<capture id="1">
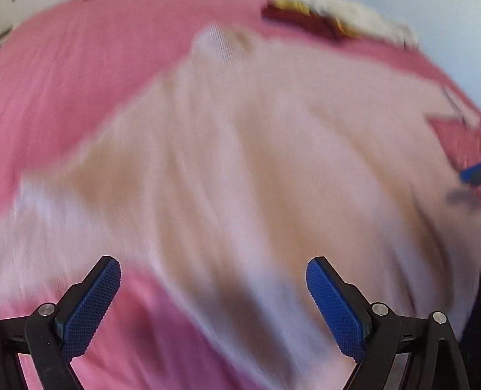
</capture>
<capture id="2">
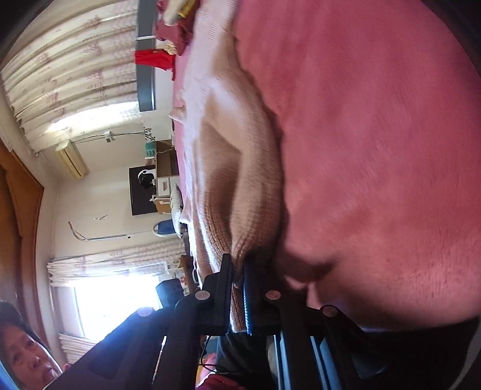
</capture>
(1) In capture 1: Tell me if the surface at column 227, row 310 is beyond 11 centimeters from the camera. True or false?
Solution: True.
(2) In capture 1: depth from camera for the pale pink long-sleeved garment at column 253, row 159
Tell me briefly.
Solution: Close to 24.8 centimeters.
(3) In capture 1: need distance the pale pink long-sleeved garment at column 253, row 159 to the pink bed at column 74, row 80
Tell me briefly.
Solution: Approximately 34.8 centimeters.
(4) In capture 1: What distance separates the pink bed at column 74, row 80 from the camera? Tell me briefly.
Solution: 31.5 centimeters or so.
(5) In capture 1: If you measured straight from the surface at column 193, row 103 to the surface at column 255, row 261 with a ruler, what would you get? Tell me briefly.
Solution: ~20.5 centimeters
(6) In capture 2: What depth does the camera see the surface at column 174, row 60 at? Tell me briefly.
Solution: The surface at column 174, row 60 sits about 117.0 centimeters away.
